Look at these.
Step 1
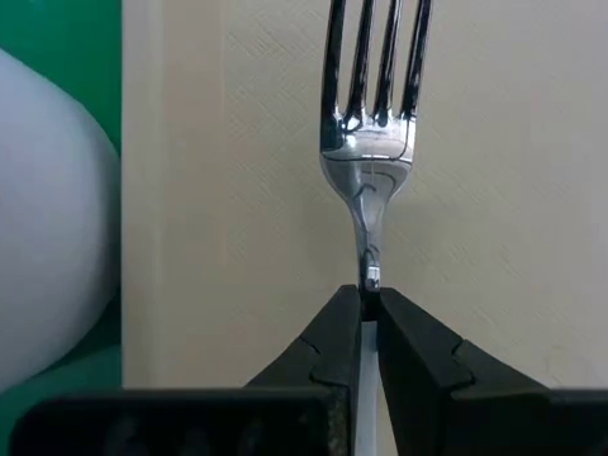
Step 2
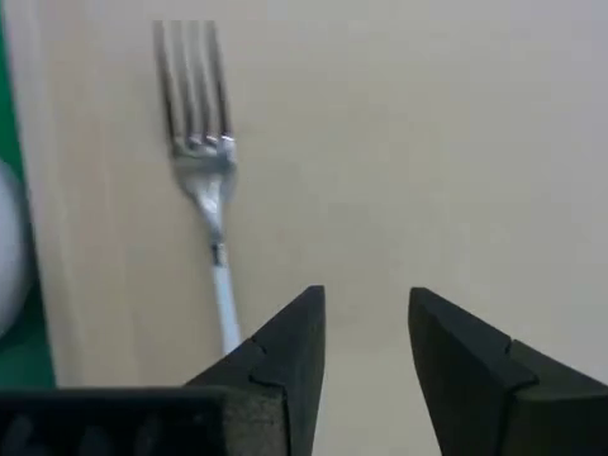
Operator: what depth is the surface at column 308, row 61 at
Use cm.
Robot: 21.7 centimeters
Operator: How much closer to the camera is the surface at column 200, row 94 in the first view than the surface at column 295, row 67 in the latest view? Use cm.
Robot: 6.8 centimeters
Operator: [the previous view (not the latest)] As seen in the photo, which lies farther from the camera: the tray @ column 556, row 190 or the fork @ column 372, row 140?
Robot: the tray
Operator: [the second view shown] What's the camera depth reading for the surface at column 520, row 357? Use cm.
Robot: 6.5 centimeters
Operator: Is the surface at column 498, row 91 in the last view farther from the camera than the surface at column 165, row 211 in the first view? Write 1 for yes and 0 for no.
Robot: 1
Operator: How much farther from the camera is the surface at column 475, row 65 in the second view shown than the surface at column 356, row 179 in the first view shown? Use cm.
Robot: 13.6 centimeters
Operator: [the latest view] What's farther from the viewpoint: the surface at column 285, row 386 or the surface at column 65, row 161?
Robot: the surface at column 65, row 161
